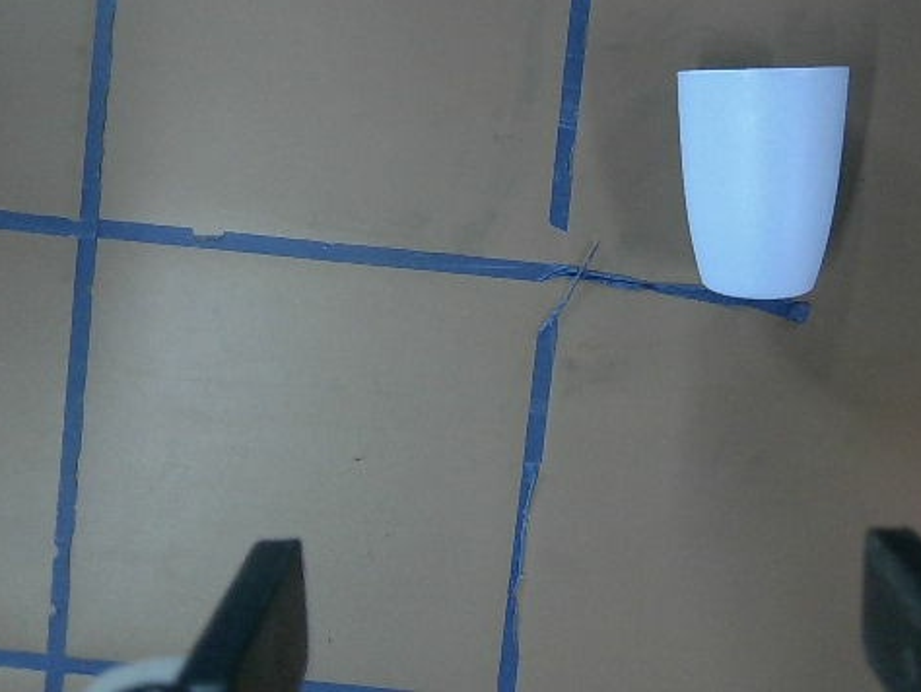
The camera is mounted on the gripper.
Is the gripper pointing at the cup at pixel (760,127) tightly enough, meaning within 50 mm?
no

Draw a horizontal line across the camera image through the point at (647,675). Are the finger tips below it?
no

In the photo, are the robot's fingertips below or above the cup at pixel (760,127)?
below

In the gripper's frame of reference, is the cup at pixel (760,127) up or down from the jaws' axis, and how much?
77 mm up

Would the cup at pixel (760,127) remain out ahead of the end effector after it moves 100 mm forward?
yes

